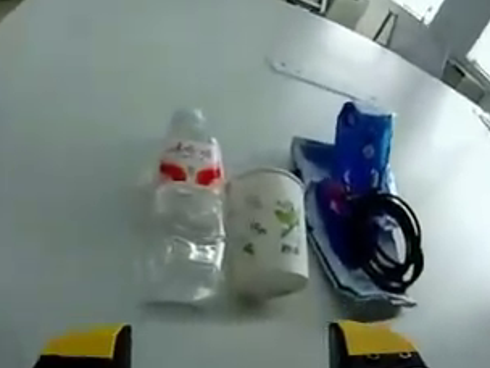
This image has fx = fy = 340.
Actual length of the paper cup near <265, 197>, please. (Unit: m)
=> About 0.095 metres, I think.
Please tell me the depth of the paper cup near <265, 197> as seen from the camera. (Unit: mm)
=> I'd say 240 millimetres.
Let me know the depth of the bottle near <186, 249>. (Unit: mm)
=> Depth: 247 millimetres.
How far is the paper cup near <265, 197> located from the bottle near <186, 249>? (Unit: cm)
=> I get 6.9 centimetres.
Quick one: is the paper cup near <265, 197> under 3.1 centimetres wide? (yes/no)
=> no
